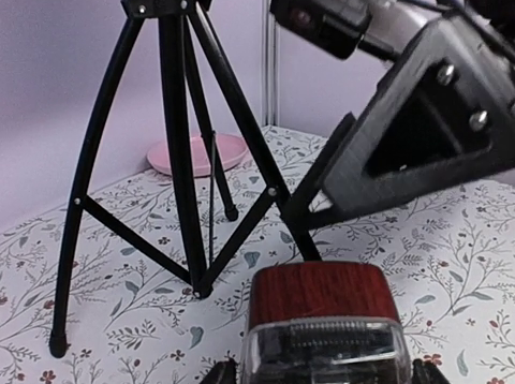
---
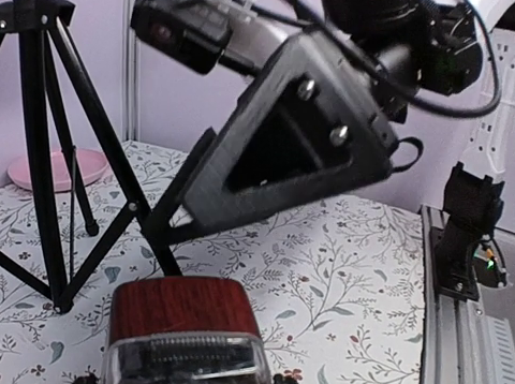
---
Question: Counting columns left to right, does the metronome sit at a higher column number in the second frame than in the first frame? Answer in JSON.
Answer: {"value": "no"}

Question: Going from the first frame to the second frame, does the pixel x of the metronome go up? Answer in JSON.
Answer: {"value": "no"}

